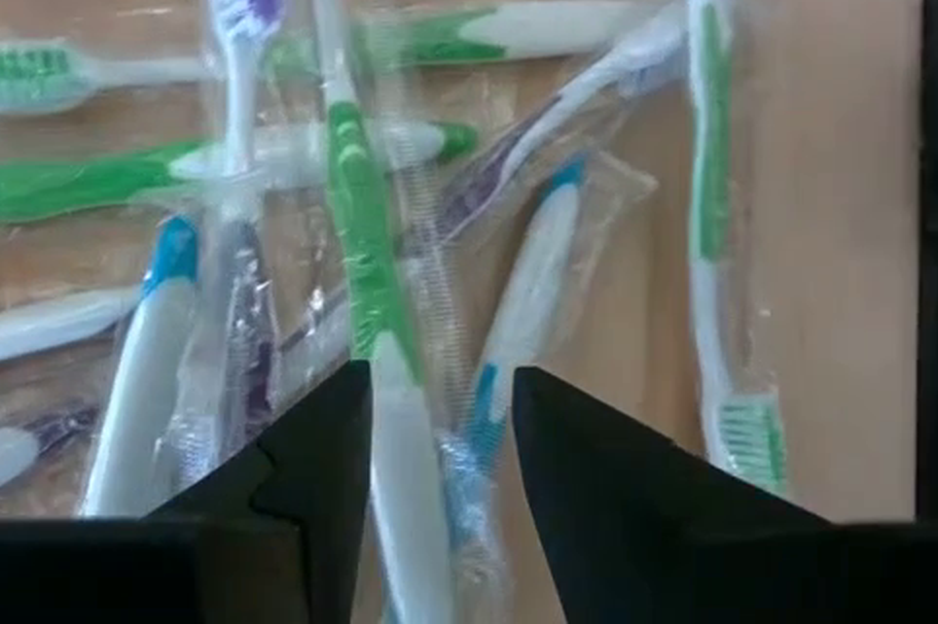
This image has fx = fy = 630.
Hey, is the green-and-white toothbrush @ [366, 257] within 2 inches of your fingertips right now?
yes
